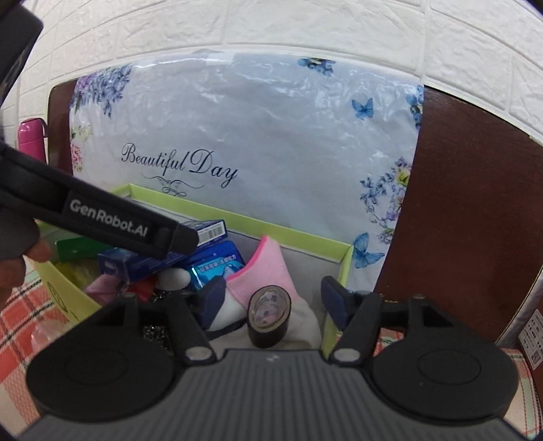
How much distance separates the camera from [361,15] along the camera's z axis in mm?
166

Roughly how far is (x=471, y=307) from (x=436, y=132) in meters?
0.191

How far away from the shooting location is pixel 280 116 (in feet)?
0.674

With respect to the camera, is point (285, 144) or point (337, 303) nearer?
point (337, 303)

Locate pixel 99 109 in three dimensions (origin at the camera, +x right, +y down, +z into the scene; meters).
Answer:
(-0.244, -0.155, 0.270)

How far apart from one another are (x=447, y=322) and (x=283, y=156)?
7.25 inches

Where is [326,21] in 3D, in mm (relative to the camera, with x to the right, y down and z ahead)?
(51, -187, 179)

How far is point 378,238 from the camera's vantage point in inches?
8.42

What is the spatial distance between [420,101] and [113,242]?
0.738 feet

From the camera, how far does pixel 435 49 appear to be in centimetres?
15.5

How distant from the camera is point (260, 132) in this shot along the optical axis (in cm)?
21.6

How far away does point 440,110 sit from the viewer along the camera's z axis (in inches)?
6.29

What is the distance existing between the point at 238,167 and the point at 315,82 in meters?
0.105

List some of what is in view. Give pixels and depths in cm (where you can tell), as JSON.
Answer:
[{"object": "pink ribbed sock", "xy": [261, 271], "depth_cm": 20.4}, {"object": "black tape roll", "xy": [268, 319]}]

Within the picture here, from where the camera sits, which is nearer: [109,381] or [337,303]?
[109,381]

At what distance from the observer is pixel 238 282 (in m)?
0.191

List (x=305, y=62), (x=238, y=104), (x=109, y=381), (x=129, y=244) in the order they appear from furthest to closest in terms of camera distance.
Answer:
1. (x=238, y=104)
2. (x=305, y=62)
3. (x=129, y=244)
4. (x=109, y=381)

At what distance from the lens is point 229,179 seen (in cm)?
24.2
